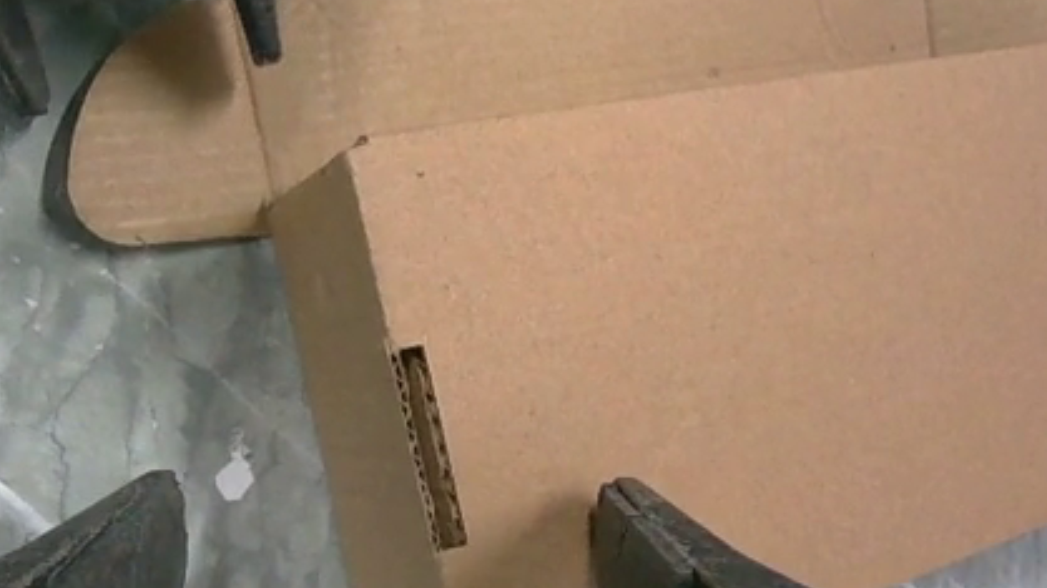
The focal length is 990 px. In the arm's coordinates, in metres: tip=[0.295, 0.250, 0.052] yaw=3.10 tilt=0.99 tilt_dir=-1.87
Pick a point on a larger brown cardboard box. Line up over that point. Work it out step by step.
Larger brown cardboard box: at (867, 307)
Where the gripper would land: (405, 486)
Offset right in the image: about 0.084 m
Offset up in the image: about 0.030 m
Image right, in the arm's axes = (cos(yaw), sin(yaw)) = (cos(3.10), sin(3.10)) = (-0.999, 0.042)
Image up, in the arm's axes = (-sin(yaw), cos(yaw)) = (-0.042, -0.999)
Move = offset right * image right + offset up * image up = 0.084 * (-0.999, 0.042) + 0.030 * (-0.042, -0.999) = (-0.085, -0.026) m
Goal = tip + move = (0.295, 0.250) + (-0.085, -0.026) = (0.210, 0.224) m
Length of the move = sqrt((-0.085)^2 + (-0.026)^2) = 0.089 m
Lined up before the move (within 0.02 m)? 0.089 >= 0.02, so no
